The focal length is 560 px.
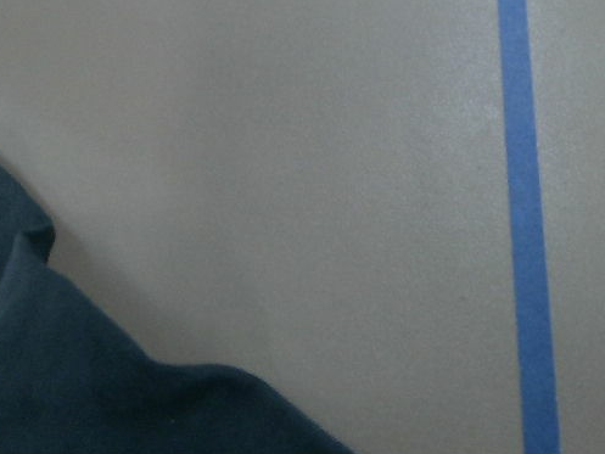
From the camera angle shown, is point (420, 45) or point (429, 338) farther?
point (420, 45)

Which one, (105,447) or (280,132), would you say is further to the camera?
(280,132)

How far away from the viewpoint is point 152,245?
199 mm

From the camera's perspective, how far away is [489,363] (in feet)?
0.547

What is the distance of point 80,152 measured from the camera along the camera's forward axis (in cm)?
21.6

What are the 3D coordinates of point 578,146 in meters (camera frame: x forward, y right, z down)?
(0.180, 0.091, -0.026)

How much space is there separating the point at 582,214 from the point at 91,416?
166 mm

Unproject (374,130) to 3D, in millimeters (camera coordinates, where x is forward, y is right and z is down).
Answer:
(195, 25, -34)

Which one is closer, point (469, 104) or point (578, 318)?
point (578, 318)

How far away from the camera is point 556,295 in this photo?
0.168 meters

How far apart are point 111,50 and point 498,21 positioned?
15.1 cm

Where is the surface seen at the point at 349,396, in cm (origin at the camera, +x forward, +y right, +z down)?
(17.2, 1.4, 5.1)

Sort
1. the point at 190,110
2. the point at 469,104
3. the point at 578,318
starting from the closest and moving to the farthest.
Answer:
1. the point at 578,318
2. the point at 469,104
3. the point at 190,110

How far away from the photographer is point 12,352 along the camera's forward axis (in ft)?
0.613

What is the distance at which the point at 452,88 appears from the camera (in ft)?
0.638

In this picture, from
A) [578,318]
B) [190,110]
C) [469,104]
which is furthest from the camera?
[190,110]

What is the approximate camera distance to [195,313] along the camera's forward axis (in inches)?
7.43

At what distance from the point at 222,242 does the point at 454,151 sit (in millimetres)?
85

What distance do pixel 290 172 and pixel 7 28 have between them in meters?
0.143

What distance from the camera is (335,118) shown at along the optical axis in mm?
200

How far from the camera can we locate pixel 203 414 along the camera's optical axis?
17.7cm

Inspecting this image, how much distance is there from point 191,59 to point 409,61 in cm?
8.4
